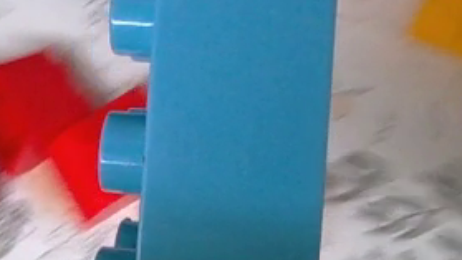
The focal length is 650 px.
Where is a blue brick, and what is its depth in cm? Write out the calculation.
Location: (234, 24)
Edge pixels: (141, 202), (321, 214)
Size in pixels = sqrt((321 - 141)**2 + (214 - 202)**2) = 180 px
Actual size ~ 1.9 cm
Depth = focal length * actual size / size in pixels = 650 * 1.9 / 180 = 6.9 cm
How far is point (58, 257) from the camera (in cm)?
23.5
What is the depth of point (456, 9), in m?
0.199
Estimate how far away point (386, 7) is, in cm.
20.9
